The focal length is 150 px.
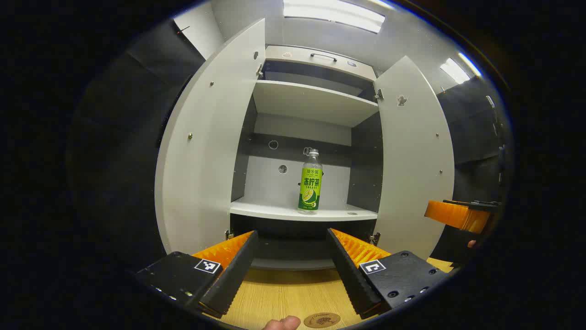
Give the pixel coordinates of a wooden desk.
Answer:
(288,293)

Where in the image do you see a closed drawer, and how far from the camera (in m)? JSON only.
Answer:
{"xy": [320, 57], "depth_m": 0.448}

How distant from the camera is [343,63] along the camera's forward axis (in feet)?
1.509

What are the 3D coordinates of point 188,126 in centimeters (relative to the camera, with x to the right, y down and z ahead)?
(-13.2, -5.8, 14.0)

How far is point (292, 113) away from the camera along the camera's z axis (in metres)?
0.619

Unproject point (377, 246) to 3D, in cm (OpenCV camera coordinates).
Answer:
(26.9, 29.6, 37.0)

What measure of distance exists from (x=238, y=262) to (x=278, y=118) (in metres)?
0.653

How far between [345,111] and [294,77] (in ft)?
0.922

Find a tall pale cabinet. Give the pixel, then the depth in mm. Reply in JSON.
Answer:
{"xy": [316, 105], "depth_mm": 528}

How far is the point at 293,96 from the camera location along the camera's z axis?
47.8cm

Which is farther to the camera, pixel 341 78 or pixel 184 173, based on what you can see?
pixel 341 78

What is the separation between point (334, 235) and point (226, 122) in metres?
0.283

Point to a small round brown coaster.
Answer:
(322, 319)

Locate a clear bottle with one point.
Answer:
(310, 182)

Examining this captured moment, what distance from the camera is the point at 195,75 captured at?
119 mm

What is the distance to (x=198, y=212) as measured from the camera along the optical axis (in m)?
0.182

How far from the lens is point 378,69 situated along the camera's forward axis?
47.7 cm

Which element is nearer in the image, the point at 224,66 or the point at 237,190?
the point at 224,66

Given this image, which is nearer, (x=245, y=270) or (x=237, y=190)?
(x=245, y=270)

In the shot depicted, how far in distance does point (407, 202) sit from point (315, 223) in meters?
0.429

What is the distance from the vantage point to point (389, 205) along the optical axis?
374mm

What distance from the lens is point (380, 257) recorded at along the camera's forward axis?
78mm
